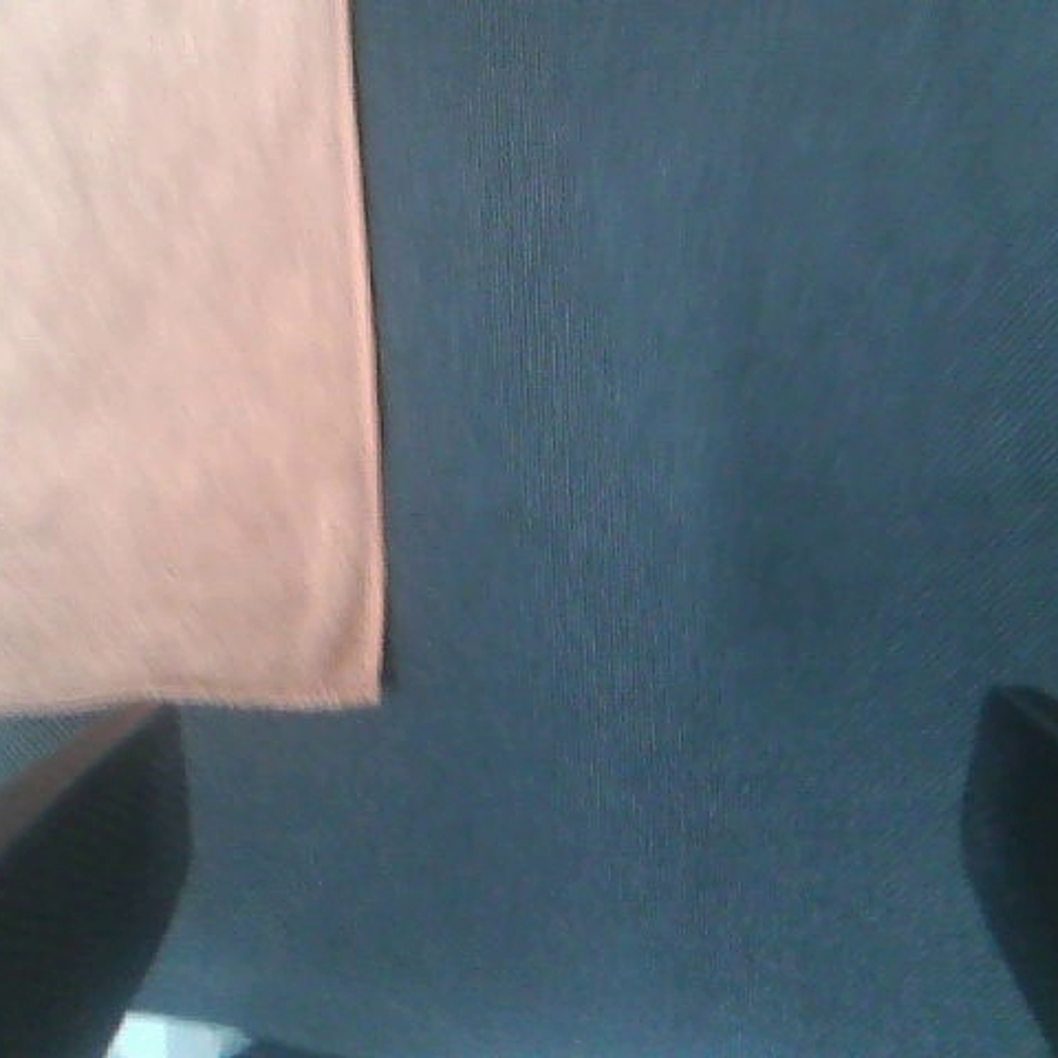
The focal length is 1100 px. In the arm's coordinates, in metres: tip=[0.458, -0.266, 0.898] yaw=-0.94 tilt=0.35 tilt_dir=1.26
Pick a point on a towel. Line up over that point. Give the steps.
Towel: pixel (106, 355)
Spot straight below the gripper: (688, 569)
Gap right in the picture ≈ -0.161 m
Gap up in the picture ≈ 0.052 m
Picture right, in the arm's axes = (cos(yaw), sin(yaw)) = (cos(-0.94), sin(-0.94)) = (0.590, -0.808)
Picture up, in the arm's axes = (-sin(yaw), cos(yaw)) = (0.808, 0.590)
Move = gap right × picture right + gap up × picture up = -0.161 × (0.590, -0.808) + 0.052 × (0.808, 0.590) = (-0.053, 0.161) m
Target = tip + move = (0.458, -0.266) + (-0.053, 0.161) = (0.405, -0.105) m
Distance to move = √((-0.053)² + 0.161²) = 0.169 m
Already lined up (within 0.02 m)? 0.169 ≥ 0.02, so no
